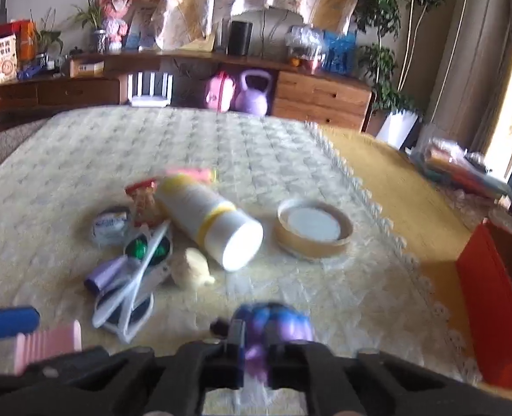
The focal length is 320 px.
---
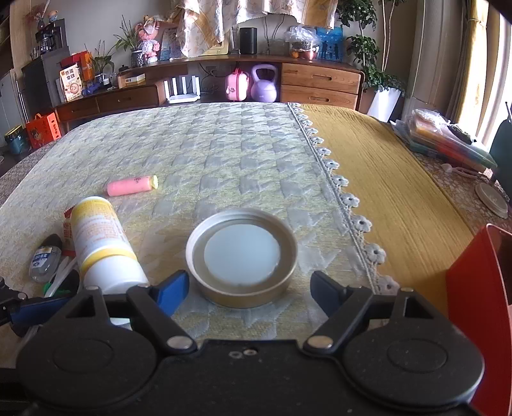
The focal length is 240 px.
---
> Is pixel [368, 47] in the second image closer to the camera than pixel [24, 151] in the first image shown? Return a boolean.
false
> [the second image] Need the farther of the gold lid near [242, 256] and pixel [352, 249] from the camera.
pixel [352, 249]
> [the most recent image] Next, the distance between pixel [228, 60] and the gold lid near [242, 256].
154.7 centimetres
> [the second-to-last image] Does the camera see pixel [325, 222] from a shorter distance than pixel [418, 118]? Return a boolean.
true
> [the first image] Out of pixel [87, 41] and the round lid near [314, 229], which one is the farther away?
pixel [87, 41]
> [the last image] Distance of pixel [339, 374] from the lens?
4.5 centimetres
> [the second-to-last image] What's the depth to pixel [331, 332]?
22.3 centimetres
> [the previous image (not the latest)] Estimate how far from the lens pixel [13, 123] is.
168.1 centimetres
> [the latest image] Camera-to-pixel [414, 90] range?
115.3 centimetres
